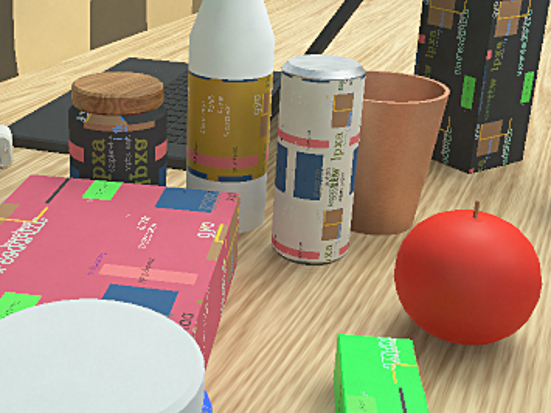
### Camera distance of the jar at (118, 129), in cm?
Roughly 55.1 cm.

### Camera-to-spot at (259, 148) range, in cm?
Roughly 60.1 cm.

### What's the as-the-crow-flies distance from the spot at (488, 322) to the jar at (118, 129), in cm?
Roughly 25.7 cm.

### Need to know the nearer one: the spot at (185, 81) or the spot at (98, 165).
The spot at (98, 165).

